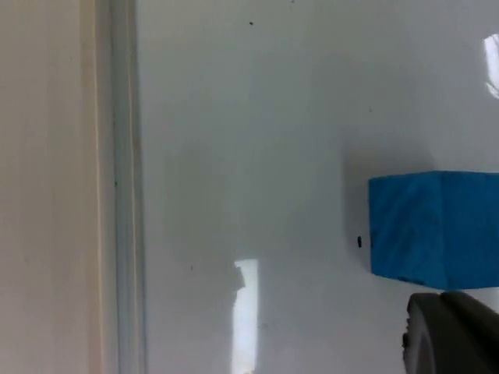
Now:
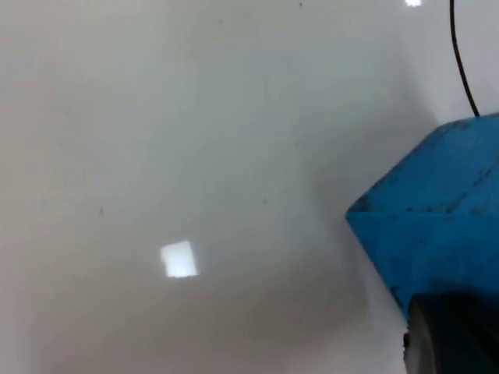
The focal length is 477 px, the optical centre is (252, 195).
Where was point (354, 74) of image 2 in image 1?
[485, 87]
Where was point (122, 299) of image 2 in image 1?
[367, 154]
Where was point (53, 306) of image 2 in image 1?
[343, 146]
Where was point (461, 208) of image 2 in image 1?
out of view
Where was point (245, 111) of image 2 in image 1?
[431, 89]
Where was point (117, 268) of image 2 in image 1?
[368, 140]
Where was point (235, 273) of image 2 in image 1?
[413, 163]
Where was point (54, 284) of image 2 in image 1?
[345, 137]
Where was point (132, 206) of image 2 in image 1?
[378, 116]
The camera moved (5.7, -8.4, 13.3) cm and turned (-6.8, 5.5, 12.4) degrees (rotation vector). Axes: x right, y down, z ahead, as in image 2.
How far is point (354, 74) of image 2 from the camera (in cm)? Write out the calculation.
Match in image 1: (485, 87)
Lens distortion: small
With the camera's turn undone = (485, 87) rotated by (6.8, -5.5, -12.4) degrees = (405, -12)
Shift in y = -12 - 74 = -86 px
Pixels from centre = -12 - 195 = -207 px
Depth = (focal length · move down - pixels from centre · move ahead) / shift = (477 · (-8.4) - (-207) · 13.3) / (-86) = (-4006.8 - (-2753.1)) / (-86) = -1253.7 / (-86) = 14.6 cm
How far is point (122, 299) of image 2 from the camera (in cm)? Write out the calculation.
Match in image 1: (367, 154)
Lens distortion: small
With the camera's turn undone = (367, 154) rotated by (6.8, -5.5, -12.4) degrees = (304, 79)
Shift in y = 79 - 299 = -220 px
Pixels from centre = 79 - 195 = -116 px
Depth = (focal length · move down - pixels from centre · move ahead) / shift = (477 · (-8.4) - (-116) · 13.3) / (-220) = (-4006.8 - (-1542.8)) / (-220) = -2464 / (-220) = 11.2 cm
